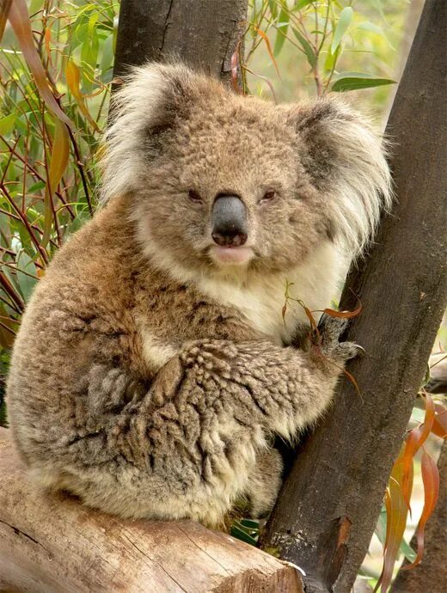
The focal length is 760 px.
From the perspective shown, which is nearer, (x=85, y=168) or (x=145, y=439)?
(x=145, y=439)

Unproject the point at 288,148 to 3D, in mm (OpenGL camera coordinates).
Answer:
(194, 443, -2277)

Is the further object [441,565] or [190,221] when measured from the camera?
[441,565]

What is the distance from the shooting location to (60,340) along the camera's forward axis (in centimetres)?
229

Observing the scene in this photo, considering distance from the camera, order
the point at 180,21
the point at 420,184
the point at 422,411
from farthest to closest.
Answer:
the point at 422,411, the point at 180,21, the point at 420,184

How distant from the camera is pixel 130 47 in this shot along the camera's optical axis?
9.70 feet

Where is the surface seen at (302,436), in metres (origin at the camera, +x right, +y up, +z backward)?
(0.24, -0.42, -2.31)

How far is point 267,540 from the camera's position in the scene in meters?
2.21

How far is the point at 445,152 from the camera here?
2068mm

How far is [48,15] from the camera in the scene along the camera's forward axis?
9.16 ft

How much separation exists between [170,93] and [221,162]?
0.31 meters

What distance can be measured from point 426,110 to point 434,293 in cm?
50

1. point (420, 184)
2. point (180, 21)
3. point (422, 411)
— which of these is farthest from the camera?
point (422, 411)

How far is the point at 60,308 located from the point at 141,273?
0.87 ft

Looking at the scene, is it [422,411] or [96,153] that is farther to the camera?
[422,411]

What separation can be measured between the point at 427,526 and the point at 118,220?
194cm

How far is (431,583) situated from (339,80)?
208 cm

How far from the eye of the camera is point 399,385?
212 cm

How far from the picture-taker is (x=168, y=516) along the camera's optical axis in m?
2.19

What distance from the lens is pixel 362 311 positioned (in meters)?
2.15

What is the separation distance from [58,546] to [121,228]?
3.21ft

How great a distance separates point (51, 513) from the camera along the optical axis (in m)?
2.28

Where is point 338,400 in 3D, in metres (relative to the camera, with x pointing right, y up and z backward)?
(0.33, -0.30, -2.20)
